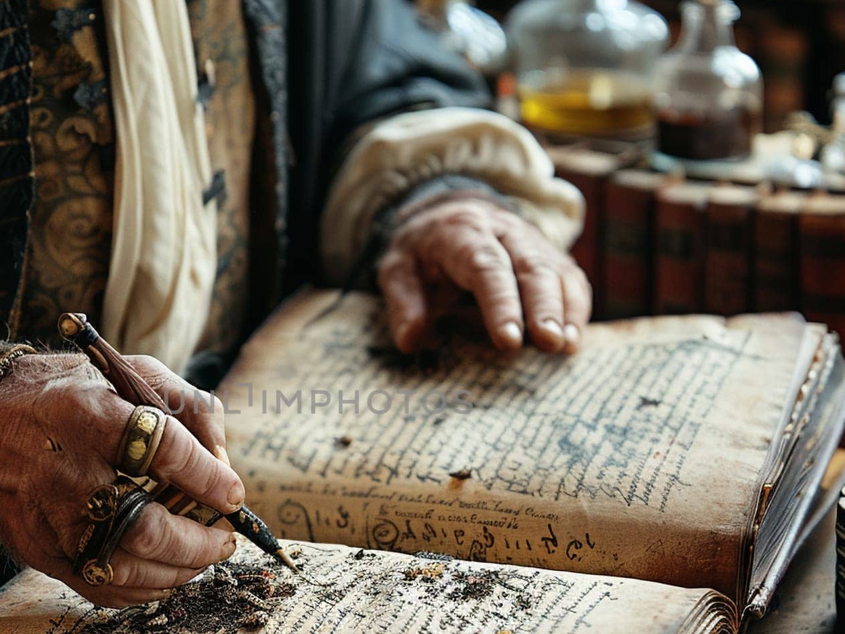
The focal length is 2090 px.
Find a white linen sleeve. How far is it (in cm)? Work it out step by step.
Location: (434, 157)
Edge pixels: (329, 192), (552, 164)
Size in the image = √((552 − 329)² + (192 − 164)²) = 225 px
True size ≈ 13.0 cm
Distance from the camera = focal length × true size ÷ size in the image = 2090 × 13.0 ÷ 225 = 120.8 cm
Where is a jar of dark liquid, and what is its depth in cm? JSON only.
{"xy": [707, 87], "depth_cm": 140.3}
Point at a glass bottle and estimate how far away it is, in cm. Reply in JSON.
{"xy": [587, 44], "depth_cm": 148.6}
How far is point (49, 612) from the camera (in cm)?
85.0
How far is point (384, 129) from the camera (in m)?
1.200
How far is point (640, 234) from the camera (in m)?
1.385
